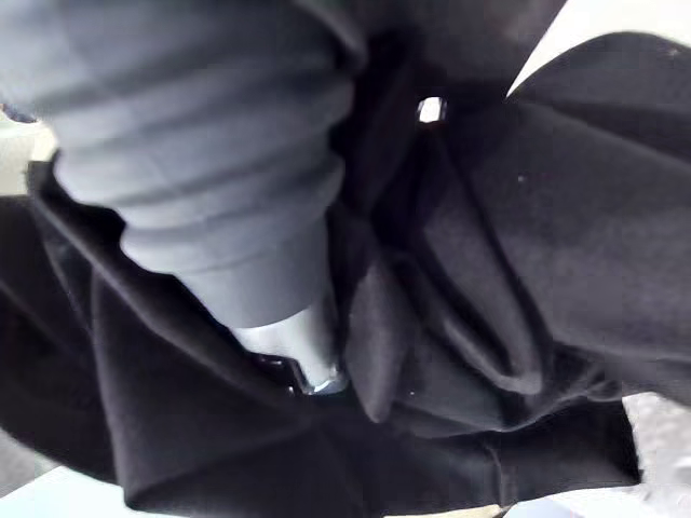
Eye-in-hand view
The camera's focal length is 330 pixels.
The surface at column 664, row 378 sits 7.4 centimetres from the camera.
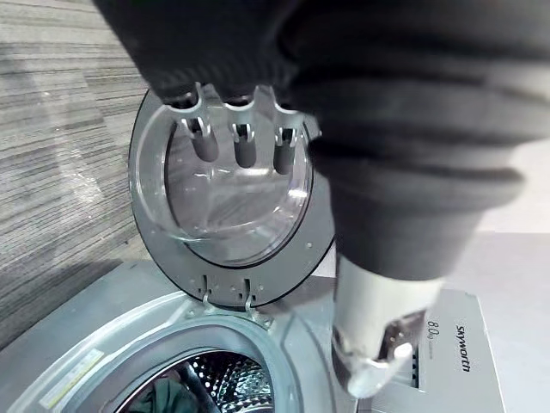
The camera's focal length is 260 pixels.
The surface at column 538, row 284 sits 96.1 centimetres from the camera.
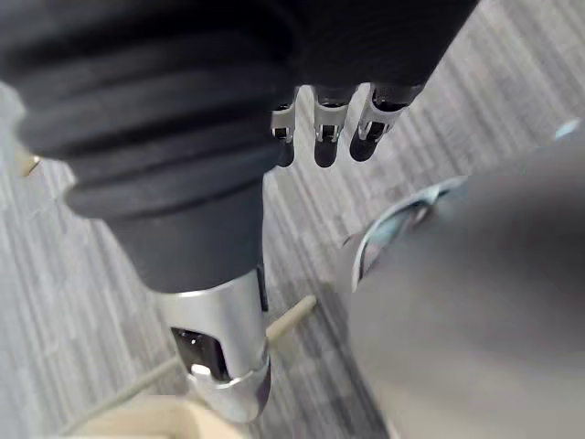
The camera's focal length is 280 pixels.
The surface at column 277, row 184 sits 64.8 centimetres from the camera.
